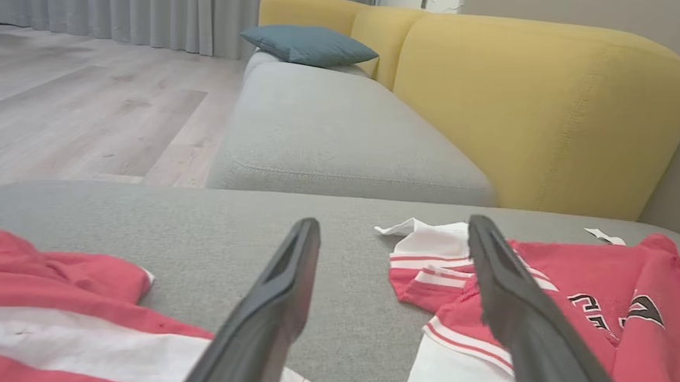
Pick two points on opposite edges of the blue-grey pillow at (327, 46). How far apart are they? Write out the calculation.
Actual size ≈ 54.3 cm
Edges: (252, 43), (370, 49)
Size in the image = sqrt((370 - 252)^2 + (49 - 43)^2) = 118 px
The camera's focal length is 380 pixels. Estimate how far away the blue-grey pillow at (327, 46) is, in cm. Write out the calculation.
Distance from the camera = focal length * actual size / size in the image = 380 * 54.3 / 118 = 174.9 cm
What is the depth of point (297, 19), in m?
2.662
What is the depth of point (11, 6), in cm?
283.2
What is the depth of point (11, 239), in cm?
21.7
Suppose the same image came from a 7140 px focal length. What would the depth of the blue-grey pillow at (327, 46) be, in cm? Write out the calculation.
Distance from the camera = focal length * actual size / size in the image = 7140 * 54.3 / 118 = 3285.6 cm
